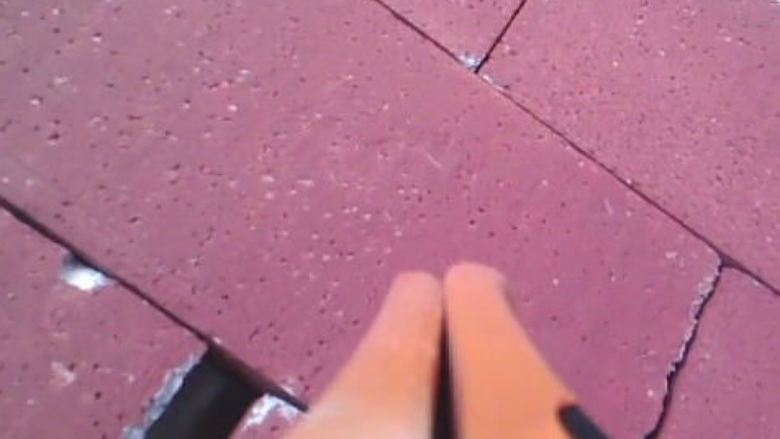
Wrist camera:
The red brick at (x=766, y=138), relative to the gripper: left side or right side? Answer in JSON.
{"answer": "right"}

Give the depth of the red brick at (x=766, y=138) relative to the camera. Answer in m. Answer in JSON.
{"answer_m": 0.312}

